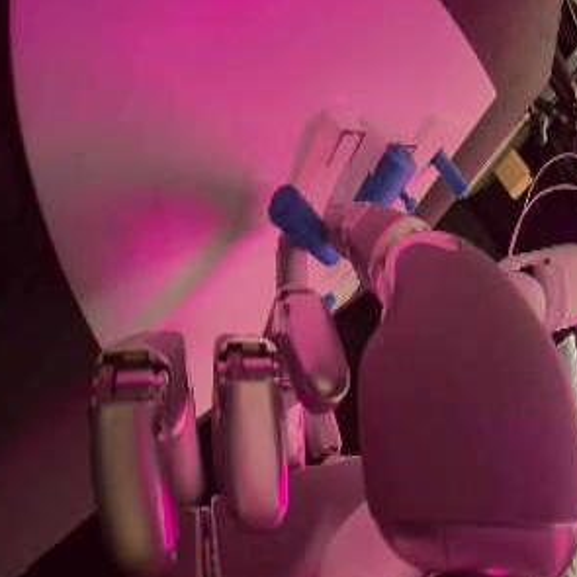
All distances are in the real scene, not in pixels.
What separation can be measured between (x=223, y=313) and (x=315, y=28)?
0.480ft

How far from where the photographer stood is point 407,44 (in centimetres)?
10.4

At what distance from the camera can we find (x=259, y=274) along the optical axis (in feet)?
0.591

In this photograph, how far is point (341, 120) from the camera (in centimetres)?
11.4

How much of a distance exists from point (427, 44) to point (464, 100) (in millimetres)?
113

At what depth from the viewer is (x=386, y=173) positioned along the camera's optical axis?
13.6 centimetres

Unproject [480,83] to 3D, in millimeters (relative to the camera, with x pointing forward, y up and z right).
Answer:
(176, 161, 168)

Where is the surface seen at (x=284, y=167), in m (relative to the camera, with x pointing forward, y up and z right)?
(0.123, 0.046, -0.003)

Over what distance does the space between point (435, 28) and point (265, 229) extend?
0.132 metres

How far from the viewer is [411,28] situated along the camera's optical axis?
97 mm

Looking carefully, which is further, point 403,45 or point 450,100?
point 450,100

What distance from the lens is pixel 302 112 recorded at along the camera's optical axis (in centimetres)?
10.4

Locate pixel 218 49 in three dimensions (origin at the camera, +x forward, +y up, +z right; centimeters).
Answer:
(6.7, 5.6, -2.3)

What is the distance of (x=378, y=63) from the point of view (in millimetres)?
105

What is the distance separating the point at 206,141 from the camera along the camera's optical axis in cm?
8.7

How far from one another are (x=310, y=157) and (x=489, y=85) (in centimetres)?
23.7

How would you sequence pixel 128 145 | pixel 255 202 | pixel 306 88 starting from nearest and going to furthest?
pixel 128 145
pixel 306 88
pixel 255 202

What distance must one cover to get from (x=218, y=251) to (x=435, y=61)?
156 millimetres

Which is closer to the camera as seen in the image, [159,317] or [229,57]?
[229,57]

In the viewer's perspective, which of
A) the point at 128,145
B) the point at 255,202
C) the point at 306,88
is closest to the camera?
the point at 128,145

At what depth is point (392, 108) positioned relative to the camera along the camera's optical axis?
0.137m

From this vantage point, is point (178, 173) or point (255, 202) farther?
point (255, 202)

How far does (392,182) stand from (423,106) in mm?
66
